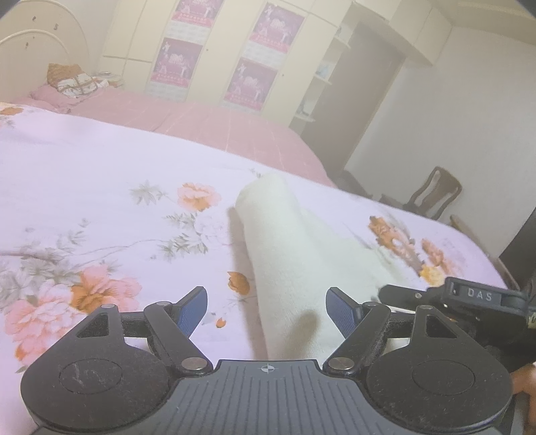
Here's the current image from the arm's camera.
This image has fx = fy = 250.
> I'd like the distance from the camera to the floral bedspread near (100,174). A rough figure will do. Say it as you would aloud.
Two hundred forty-five millimetres
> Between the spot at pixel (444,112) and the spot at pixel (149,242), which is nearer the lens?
The spot at pixel (149,242)
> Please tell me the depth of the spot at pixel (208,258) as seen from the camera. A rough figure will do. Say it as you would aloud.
Two hundred thirty-two millimetres
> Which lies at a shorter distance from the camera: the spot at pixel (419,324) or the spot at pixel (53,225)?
The spot at pixel (419,324)
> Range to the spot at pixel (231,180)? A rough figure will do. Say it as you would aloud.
Three hundred fifty-two millimetres
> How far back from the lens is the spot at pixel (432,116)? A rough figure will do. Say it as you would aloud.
Two thousand one hundred eighty-one millimetres
